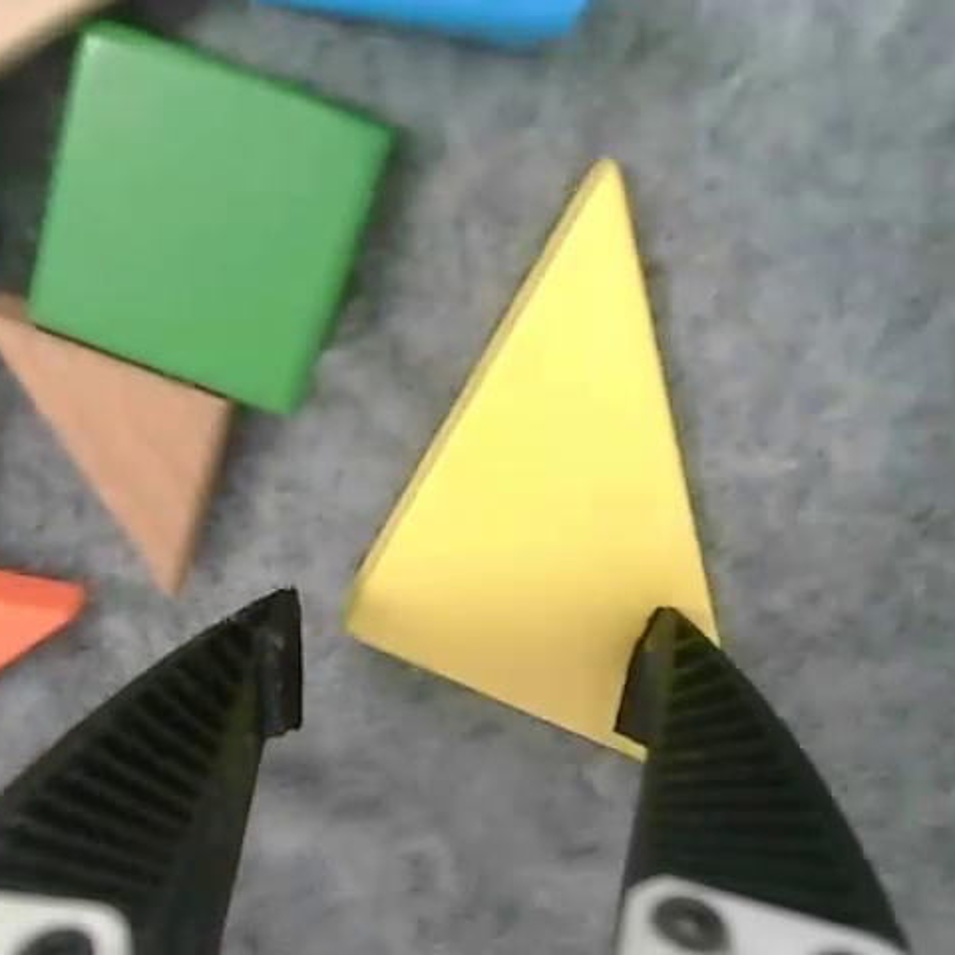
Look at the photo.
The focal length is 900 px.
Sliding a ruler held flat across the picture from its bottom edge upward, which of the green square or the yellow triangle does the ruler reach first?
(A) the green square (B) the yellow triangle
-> B
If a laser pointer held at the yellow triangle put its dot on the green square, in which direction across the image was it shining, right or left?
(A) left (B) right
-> A
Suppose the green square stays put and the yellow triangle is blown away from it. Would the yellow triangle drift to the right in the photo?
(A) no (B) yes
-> B
